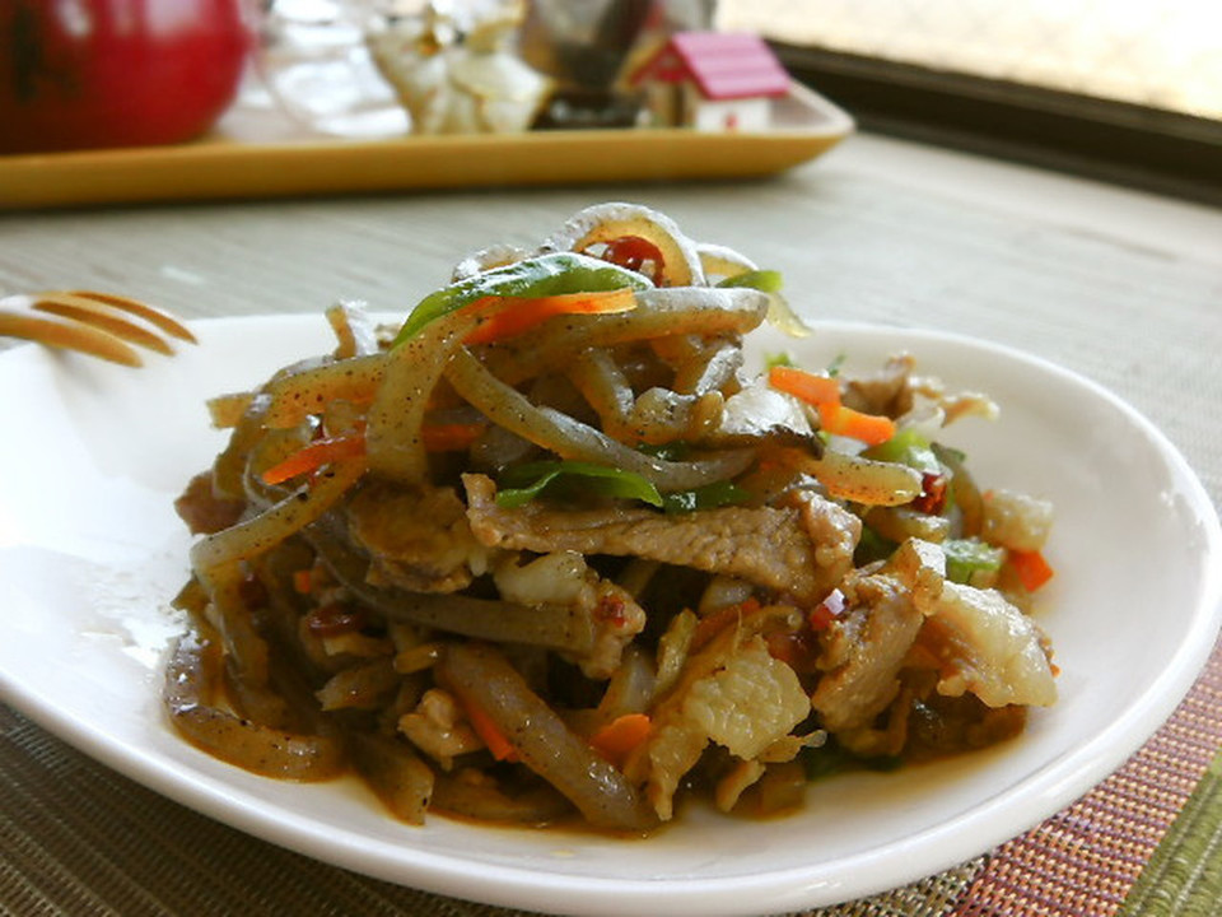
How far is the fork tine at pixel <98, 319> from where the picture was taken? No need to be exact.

16 in

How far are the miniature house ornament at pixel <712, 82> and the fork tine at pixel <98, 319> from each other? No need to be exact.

13 in

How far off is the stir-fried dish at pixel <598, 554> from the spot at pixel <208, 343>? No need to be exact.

5 in

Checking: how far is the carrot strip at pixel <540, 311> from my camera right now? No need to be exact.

13 in

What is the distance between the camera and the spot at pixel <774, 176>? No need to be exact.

29 in

